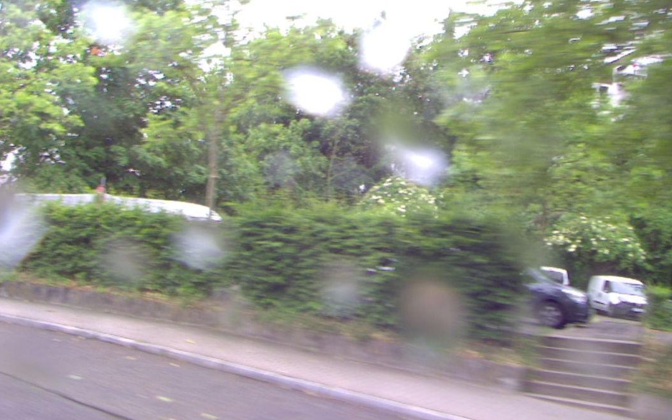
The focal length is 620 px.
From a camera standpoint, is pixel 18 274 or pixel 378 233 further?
pixel 18 274

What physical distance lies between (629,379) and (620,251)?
22.7m

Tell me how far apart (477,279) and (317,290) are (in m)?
3.03

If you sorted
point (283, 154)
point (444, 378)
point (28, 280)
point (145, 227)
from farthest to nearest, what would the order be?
point (283, 154) → point (28, 280) → point (145, 227) → point (444, 378)

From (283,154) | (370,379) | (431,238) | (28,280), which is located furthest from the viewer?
(283,154)

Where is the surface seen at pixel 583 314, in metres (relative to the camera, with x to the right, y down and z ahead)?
(5.77, 2.32, 14.15)

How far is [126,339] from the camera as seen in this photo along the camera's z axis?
10076mm

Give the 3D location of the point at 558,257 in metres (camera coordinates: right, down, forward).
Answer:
(10.91, 2.23, 30.05)

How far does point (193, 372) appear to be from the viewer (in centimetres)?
864

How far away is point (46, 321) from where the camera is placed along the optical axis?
36.8 feet

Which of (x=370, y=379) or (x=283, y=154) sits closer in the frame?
(x=370, y=379)

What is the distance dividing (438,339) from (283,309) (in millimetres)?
2949

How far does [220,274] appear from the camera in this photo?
40.8 feet

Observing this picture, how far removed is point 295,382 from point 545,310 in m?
8.33

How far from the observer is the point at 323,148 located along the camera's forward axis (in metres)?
39.7

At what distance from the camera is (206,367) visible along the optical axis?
29.1 ft

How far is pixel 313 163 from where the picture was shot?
32.2 metres

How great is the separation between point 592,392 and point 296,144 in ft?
82.6

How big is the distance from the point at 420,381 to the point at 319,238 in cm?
358

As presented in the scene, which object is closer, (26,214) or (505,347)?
(505,347)

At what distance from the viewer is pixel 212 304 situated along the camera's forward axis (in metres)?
12.4

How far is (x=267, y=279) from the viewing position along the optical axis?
1163cm

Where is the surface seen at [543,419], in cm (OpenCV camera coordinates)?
(252, 243, 724)
